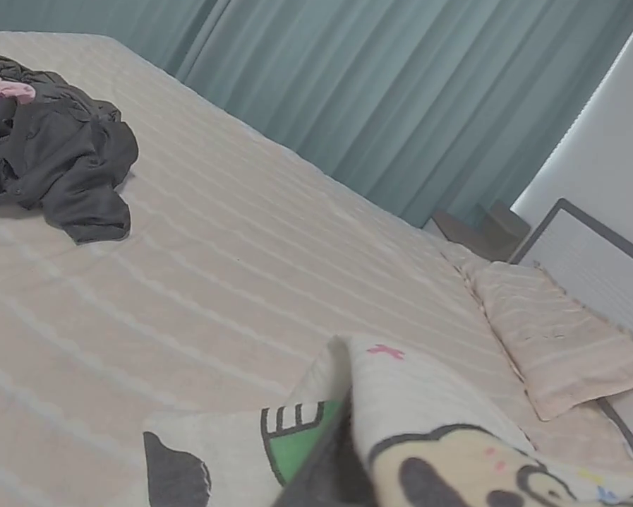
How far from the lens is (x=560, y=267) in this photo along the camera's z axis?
4.055 feet

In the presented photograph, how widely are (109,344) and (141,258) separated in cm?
16.1

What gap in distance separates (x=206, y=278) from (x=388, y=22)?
1339 millimetres

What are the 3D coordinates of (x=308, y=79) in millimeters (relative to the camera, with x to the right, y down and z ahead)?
(-56, -744, 1474)

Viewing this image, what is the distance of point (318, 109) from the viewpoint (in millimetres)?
1537

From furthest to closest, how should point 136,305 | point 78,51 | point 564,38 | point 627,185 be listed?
point 564,38, point 627,185, point 78,51, point 136,305

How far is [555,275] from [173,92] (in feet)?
5.11

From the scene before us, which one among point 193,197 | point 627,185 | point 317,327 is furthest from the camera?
point 627,185

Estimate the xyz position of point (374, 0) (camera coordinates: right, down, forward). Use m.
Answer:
(0.206, -1.056, 1.284)

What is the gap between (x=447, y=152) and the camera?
161.0cm

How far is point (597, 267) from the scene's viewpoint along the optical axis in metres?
1.07

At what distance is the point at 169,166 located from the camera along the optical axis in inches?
30.33

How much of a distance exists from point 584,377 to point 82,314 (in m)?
1.01

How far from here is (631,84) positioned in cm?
113.6

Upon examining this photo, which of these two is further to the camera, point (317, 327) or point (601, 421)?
point (601, 421)

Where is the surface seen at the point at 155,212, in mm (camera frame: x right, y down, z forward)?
(-281, -63, 627)

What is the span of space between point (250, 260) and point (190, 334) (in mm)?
226

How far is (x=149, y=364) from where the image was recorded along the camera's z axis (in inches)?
16.20

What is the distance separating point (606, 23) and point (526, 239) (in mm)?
1205

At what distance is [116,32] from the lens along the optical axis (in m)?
1.41

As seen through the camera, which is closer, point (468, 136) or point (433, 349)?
point (433, 349)

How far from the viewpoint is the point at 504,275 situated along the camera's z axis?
1.18m

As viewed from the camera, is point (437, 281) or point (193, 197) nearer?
point (193, 197)
